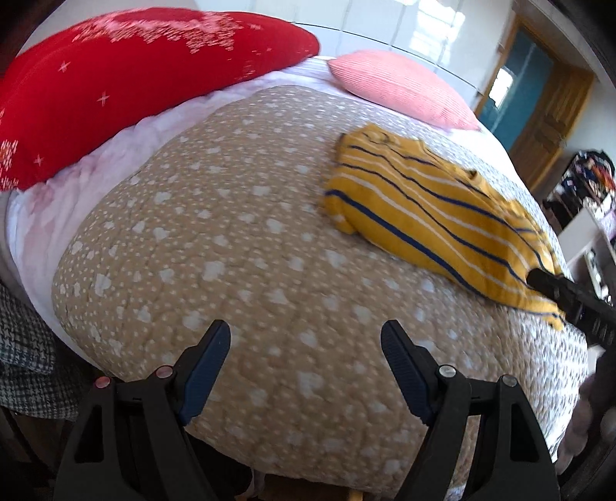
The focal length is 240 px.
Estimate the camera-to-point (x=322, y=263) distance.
About 0.184 meters.
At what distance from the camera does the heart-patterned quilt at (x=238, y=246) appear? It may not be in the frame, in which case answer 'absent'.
About 0.176 meters.
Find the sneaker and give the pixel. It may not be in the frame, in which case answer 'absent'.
absent
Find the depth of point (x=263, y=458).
About 0.107 meters.
